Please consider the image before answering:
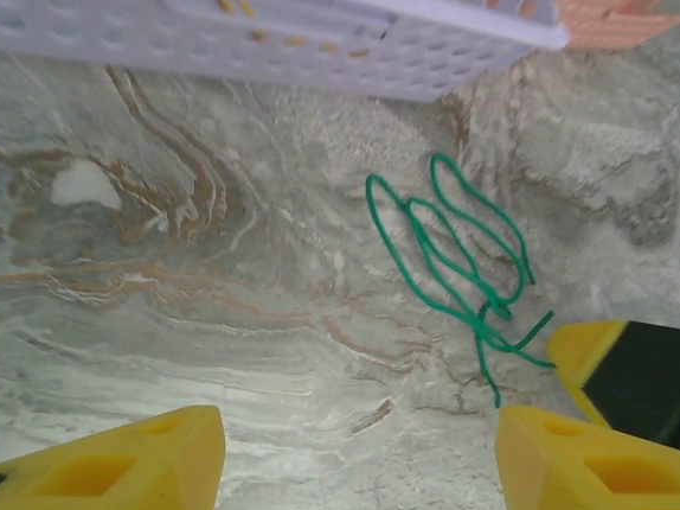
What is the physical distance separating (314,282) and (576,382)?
0.121 metres

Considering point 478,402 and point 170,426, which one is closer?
point 170,426

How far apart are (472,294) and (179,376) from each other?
6.08 inches

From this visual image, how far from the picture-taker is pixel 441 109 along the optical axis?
0.266 m

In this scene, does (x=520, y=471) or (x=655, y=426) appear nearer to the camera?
(x=520, y=471)

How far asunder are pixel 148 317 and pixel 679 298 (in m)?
0.395

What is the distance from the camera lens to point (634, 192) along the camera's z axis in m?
0.360

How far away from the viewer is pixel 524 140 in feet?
0.984

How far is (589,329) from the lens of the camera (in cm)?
21.1

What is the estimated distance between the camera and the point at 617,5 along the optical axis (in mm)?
273

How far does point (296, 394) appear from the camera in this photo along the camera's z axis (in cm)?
19.1

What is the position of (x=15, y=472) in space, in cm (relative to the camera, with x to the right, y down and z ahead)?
(-4.6, 3.1, 6.7)

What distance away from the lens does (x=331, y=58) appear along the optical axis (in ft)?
0.624

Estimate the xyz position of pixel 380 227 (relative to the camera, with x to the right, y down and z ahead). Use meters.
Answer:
(0.020, -0.014, 0.229)

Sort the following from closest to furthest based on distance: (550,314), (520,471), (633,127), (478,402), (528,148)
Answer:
(520,471)
(478,402)
(550,314)
(528,148)
(633,127)

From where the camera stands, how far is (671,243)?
375 millimetres

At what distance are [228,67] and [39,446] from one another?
149 mm

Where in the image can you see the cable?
(454, 256)
